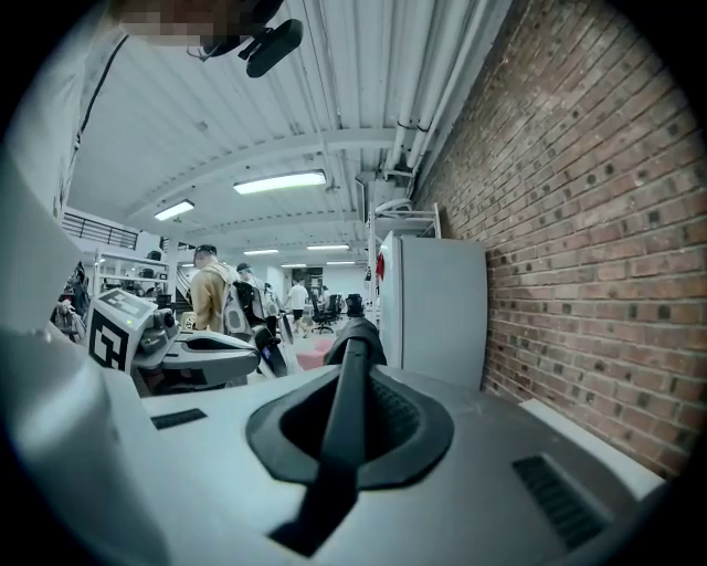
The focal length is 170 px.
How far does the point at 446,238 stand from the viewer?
1.35 metres

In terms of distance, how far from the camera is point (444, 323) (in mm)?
771

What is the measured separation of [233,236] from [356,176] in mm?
3373

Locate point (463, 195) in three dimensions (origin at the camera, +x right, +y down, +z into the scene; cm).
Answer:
(79.1, -63.1, 102.3)

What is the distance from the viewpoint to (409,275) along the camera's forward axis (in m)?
0.79

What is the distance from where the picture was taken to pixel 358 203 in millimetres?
2462

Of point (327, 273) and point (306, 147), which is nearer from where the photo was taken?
point (306, 147)

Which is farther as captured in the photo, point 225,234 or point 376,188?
point 225,234

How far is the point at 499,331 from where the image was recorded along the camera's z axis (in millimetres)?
725

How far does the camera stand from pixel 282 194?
8.187 feet

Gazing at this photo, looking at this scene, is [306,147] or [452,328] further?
[306,147]

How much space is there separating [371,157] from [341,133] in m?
0.57

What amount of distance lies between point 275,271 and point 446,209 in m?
4.07

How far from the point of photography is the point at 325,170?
202.1cm

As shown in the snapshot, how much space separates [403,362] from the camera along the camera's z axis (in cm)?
76.8

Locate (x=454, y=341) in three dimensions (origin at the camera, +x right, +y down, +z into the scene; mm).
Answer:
(512, 310, 765)

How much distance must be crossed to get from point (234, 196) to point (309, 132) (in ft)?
6.15

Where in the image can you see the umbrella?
[352,388]
